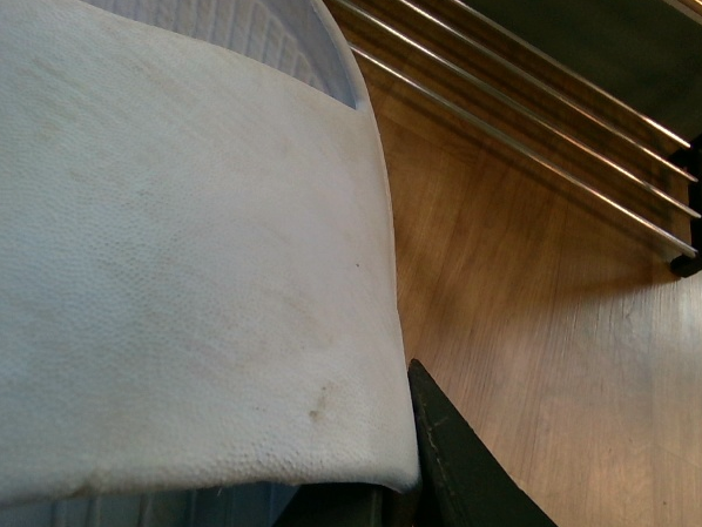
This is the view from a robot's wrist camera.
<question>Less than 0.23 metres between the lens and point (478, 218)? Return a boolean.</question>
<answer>False</answer>
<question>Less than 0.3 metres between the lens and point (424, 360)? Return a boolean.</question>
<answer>False</answer>
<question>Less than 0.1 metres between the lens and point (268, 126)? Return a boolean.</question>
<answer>True</answer>
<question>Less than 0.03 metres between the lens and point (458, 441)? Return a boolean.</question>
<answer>False</answer>
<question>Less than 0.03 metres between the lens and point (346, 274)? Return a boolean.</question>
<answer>False</answer>
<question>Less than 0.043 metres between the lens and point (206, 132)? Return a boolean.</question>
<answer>False</answer>
